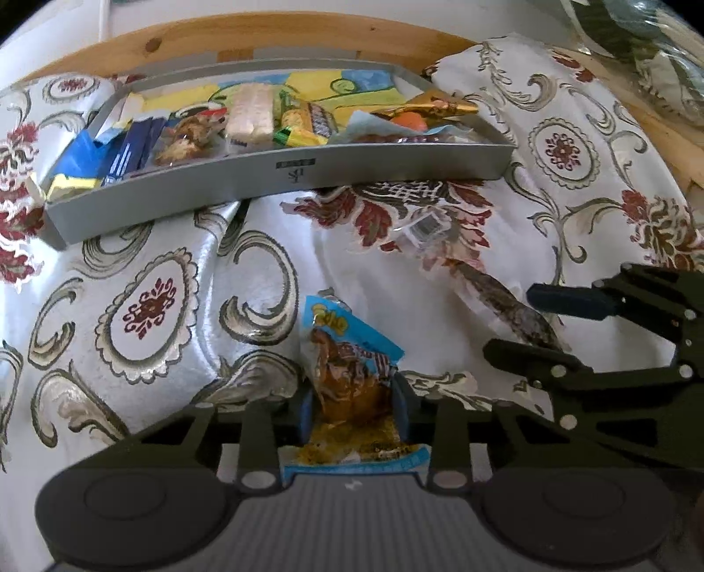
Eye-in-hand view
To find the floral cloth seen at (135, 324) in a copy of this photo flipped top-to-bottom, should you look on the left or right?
left
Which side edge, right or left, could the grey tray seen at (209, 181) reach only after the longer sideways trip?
right
